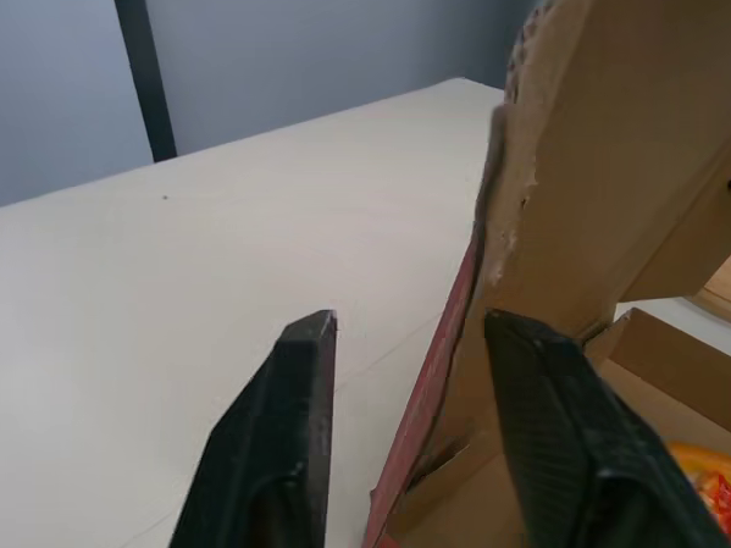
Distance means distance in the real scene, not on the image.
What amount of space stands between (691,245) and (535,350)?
0.249m

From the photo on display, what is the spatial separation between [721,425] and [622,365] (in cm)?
6.4

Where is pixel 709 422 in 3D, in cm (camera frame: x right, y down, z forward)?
(21.6, 9.4, 29.8)

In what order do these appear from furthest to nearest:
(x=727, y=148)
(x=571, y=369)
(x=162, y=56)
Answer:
(x=162, y=56)
(x=727, y=148)
(x=571, y=369)

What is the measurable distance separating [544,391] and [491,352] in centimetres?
2.3

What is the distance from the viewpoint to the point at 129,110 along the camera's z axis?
2.268 feet

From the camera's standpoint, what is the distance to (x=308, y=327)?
85 mm

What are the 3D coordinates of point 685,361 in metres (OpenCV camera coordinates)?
(0.203, 0.056, 0.302)

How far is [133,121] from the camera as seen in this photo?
702 mm

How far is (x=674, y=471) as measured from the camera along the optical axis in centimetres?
6.0

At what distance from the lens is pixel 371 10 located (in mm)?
854

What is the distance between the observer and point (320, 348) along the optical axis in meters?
0.078

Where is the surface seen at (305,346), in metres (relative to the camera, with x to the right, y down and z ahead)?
(-0.009, 0.011, 0.077)

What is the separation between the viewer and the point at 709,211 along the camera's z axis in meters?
0.252

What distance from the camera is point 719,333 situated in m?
0.357

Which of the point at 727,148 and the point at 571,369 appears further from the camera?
the point at 727,148

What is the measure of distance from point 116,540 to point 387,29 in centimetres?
89.2

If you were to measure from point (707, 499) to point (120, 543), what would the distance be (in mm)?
289

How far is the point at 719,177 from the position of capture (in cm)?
23.4

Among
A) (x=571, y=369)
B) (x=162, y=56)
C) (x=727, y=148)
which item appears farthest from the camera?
(x=162, y=56)

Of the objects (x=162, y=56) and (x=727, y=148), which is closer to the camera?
(x=727, y=148)

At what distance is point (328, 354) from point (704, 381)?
307mm
